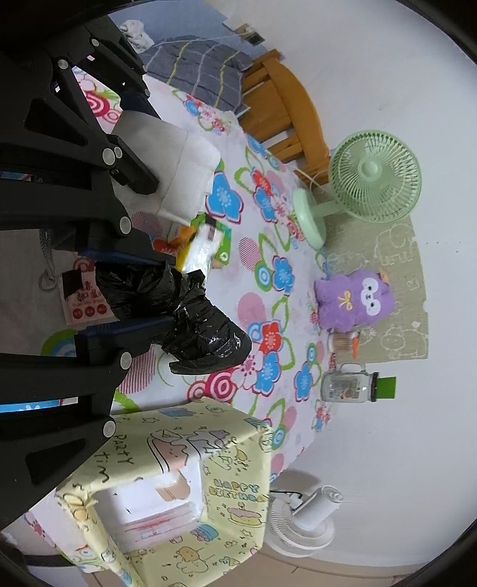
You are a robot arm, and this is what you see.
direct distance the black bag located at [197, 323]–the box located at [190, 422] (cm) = 9.1
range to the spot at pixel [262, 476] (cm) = 14.7
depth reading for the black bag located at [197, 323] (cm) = 12.1
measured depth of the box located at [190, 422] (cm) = 15.3
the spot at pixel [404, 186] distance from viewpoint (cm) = 29.4
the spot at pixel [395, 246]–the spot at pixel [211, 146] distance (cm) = 58.2
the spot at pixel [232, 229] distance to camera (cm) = 31.7
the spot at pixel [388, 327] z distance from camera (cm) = 49.2
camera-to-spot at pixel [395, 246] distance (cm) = 48.1
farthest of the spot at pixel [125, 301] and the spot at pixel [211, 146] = spot at pixel [211, 146]
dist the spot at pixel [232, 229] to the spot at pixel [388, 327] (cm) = 50.2
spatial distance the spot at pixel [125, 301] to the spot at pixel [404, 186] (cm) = 48.1
